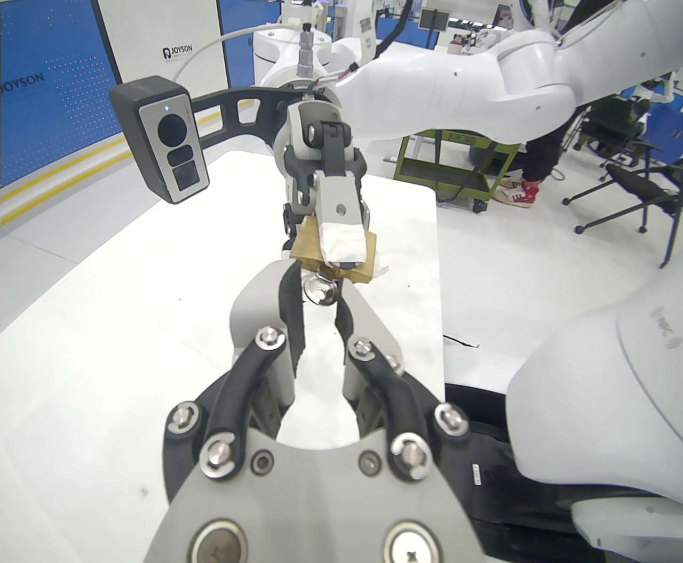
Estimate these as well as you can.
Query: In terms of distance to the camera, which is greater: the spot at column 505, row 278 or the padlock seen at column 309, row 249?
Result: The spot at column 505, row 278.
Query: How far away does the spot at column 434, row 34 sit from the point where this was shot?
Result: 3.78 m.
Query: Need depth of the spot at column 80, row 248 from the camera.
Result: 1.30 m.
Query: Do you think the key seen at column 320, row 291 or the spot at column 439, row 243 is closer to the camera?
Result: The key seen at column 320, row 291.
